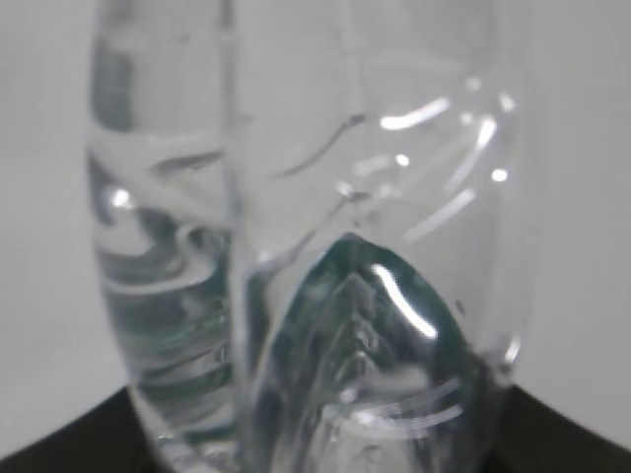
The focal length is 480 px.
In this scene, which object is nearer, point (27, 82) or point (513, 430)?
point (513, 430)

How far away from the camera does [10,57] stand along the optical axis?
0.817 ft

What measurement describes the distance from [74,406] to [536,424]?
1.015 feet

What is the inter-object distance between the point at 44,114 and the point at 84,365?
6.15 inches

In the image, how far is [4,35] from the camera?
0.245 m

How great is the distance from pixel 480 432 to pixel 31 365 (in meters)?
0.273

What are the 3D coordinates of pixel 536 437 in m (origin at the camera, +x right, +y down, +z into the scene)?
(0.030, 0.029, 0.066)

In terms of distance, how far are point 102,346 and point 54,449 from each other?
0.961 ft

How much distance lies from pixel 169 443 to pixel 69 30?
0.290m

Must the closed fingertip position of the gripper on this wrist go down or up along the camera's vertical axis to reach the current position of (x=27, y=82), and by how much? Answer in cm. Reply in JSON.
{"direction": "up", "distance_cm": 9.8}

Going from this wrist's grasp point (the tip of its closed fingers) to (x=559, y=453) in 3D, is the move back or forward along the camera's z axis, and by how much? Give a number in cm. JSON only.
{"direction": "back", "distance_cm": 6.0}

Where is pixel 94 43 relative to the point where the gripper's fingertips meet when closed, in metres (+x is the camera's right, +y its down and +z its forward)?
(-0.140, -0.136, 0.187)

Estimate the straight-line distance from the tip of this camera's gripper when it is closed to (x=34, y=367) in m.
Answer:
0.223

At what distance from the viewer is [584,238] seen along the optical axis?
0.913 ft

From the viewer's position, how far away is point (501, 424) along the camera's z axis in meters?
0.070

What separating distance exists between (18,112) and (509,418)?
0.899ft

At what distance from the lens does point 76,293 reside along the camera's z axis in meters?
0.302

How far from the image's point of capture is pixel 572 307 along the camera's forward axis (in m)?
0.274

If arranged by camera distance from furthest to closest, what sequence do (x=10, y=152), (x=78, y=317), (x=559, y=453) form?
1. (x=78, y=317)
2. (x=10, y=152)
3. (x=559, y=453)

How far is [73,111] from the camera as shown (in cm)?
29.5

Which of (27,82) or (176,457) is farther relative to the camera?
(27,82)

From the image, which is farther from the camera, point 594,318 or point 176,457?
point 594,318

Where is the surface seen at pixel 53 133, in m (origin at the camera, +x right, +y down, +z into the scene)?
(-0.151, -0.049, 0.280)

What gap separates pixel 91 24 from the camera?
307 millimetres

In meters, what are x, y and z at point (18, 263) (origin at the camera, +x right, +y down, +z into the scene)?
(-0.158, 0.024, 0.258)

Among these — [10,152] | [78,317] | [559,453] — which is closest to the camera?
[559,453]

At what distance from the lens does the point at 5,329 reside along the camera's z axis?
251 millimetres
